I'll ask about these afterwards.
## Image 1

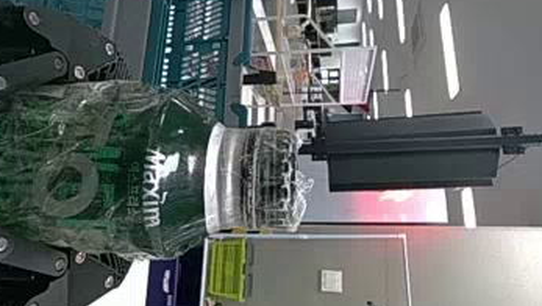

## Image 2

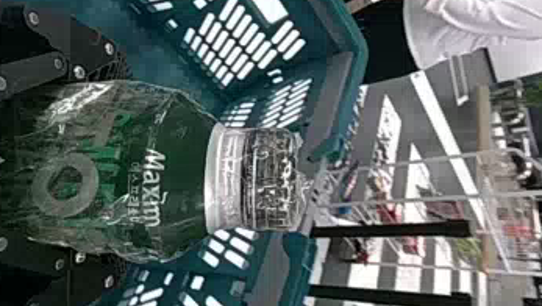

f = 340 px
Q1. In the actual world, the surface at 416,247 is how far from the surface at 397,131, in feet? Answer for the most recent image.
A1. 5.6 ft.

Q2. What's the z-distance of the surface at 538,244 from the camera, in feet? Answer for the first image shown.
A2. 6.3 ft.

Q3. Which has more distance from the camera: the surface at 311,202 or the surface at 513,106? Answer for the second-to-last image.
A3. The surface at 513,106.

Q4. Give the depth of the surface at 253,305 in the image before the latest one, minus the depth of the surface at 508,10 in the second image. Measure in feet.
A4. 3.5 ft.

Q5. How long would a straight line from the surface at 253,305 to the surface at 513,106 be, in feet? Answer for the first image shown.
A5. 8.8 ft.

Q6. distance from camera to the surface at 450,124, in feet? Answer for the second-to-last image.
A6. 5.0 ft.

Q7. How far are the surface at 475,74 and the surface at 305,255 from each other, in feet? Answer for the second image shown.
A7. 26.3 ft.

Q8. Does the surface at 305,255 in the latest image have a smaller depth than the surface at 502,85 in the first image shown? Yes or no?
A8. Yes.

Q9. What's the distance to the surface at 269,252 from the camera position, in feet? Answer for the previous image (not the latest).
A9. 7.1 ft.

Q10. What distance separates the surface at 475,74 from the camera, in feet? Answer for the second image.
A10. 22.8 ft.

